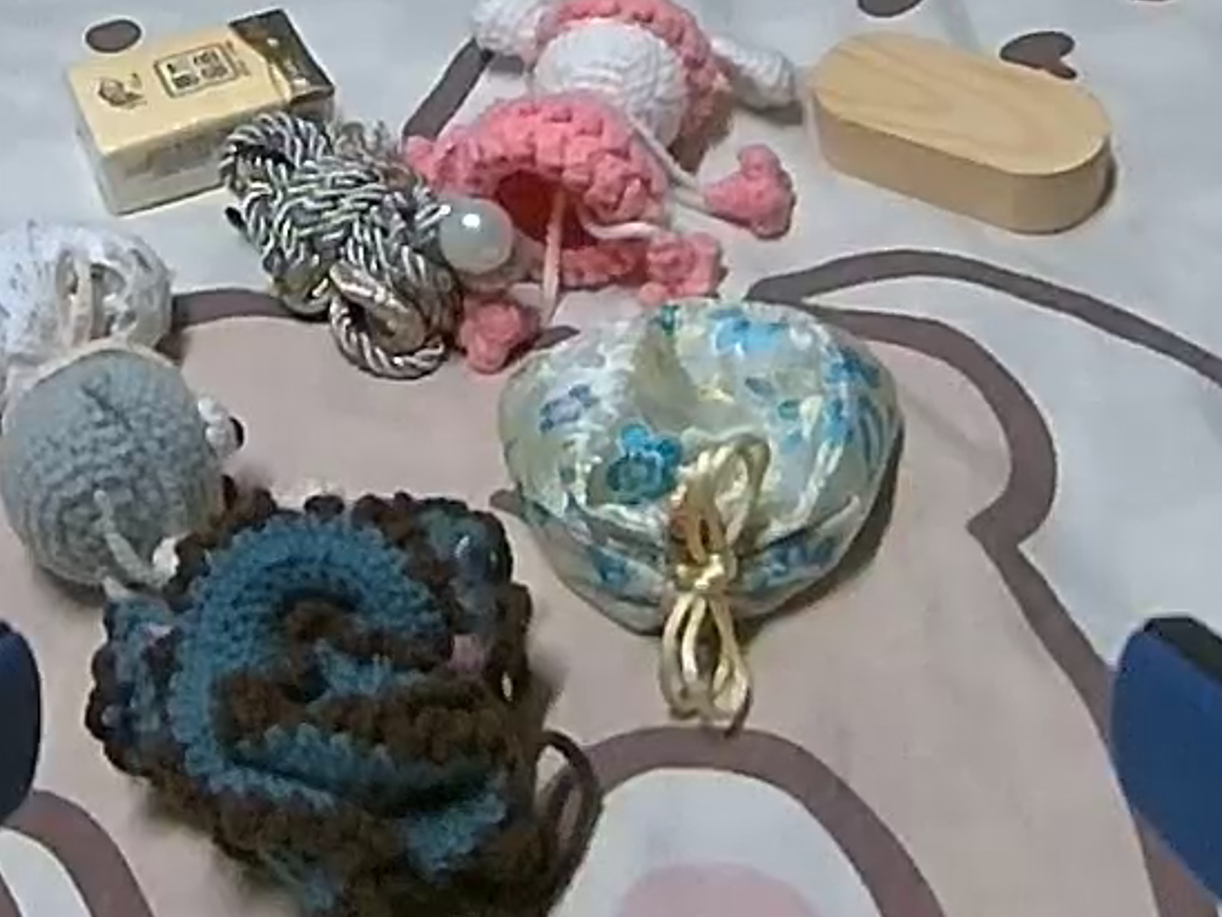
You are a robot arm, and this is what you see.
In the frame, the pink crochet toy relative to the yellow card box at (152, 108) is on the right.
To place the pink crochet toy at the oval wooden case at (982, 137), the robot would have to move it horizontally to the right in the image.
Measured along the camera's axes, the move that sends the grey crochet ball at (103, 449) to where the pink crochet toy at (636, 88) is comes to 4 in to the right, 3 in up and 5 in forward.
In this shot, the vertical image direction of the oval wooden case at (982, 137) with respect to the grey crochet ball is up.
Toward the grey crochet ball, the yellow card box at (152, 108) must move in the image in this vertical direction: down.
